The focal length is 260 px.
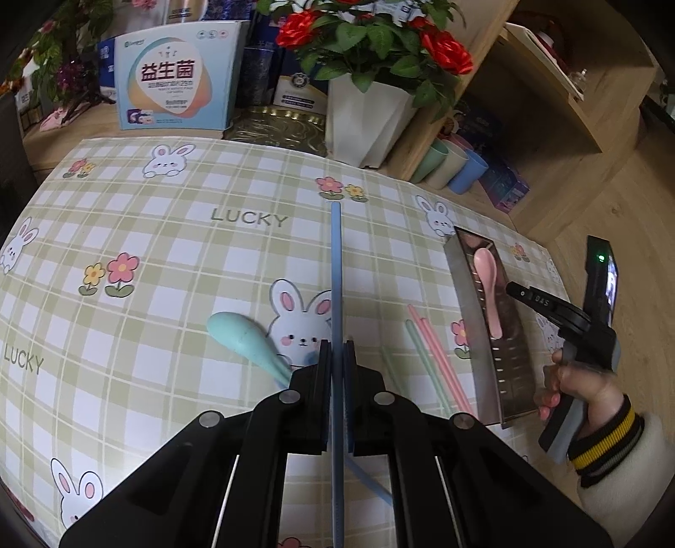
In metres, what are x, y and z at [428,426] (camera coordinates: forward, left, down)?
(0.062, -0.027, 0.042)

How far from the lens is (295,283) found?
26.7 cm

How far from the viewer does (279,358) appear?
21.7 cm

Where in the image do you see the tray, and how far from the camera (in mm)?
[473, 304], 295 mm

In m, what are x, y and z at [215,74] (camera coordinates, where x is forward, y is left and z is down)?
(0.319, 0.216, -0.370)

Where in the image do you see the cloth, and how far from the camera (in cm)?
[177, 253], 23.9 cm

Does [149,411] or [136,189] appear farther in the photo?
[136,189]

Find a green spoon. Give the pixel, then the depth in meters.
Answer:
(241, 337), 0.206 meters

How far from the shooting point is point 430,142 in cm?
37.6

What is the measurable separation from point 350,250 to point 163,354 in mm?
236

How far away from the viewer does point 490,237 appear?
18.29 inches

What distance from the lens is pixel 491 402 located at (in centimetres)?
22.8

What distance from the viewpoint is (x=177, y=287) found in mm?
221

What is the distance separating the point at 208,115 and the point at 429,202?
1.514ft

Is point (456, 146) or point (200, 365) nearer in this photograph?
point (200, 365)

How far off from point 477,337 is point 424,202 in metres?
0.26

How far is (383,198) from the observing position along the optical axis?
0.40m

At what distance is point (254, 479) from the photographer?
0.04 meters

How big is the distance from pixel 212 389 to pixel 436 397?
0.22 m

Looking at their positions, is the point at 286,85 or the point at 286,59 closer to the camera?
the point at 286,59
